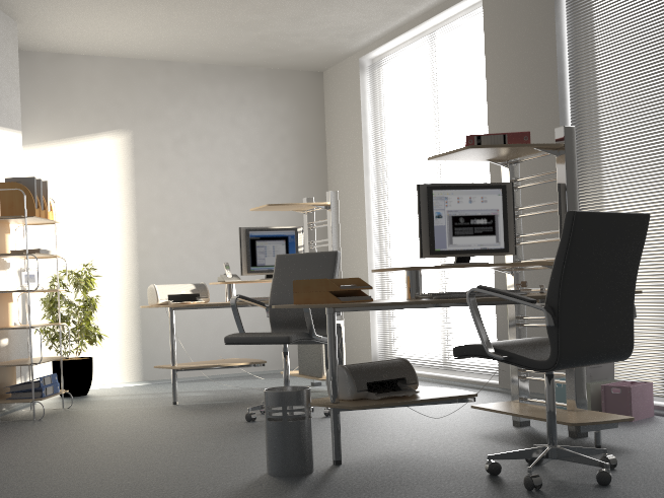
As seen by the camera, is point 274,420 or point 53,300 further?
point 53,300

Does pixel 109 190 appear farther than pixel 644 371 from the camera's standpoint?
Yes

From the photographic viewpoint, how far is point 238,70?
878cm

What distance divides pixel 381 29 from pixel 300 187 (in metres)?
1.90

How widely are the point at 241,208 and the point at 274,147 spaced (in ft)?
2.30

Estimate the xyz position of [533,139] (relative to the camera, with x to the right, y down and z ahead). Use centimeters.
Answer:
(136, -74, 609)

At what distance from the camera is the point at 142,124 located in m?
8.35

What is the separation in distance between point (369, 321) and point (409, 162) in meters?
1.51

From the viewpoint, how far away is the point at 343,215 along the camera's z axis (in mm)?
8805

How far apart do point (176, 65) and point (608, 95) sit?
14.4ft

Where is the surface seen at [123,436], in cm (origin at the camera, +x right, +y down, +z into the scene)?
(-120, 108, 515)

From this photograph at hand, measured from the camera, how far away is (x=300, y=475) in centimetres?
384

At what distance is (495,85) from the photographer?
6.49 meters

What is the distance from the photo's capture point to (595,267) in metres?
3.40

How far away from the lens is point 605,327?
3.48 m

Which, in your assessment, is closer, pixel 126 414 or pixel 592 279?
pixel 592 279

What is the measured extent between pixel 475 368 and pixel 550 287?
3.81 m

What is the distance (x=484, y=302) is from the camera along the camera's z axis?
410 cm

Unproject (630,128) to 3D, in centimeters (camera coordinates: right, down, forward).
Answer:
(178, -72, 537)

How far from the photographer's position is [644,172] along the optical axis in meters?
5.27

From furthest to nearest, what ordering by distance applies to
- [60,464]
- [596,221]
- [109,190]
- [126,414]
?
[109,190] → [126,414] → [60,464] → [596,221]

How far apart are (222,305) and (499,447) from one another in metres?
2.89

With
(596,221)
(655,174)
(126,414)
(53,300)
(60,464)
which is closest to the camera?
(596,221)
